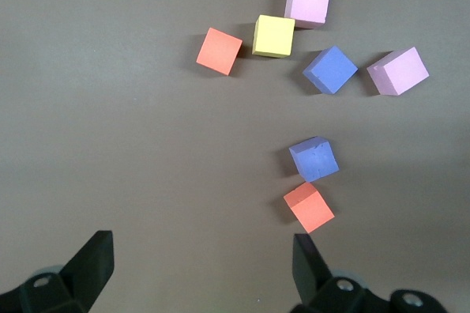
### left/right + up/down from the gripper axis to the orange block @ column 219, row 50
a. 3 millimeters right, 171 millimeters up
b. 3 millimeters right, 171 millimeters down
a.

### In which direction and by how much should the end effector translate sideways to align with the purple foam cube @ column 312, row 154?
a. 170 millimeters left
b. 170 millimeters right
b.

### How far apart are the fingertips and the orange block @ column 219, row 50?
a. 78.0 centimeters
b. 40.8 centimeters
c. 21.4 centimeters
b.

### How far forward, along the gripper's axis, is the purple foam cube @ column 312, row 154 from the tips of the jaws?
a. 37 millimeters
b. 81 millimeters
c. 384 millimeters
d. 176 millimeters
c.

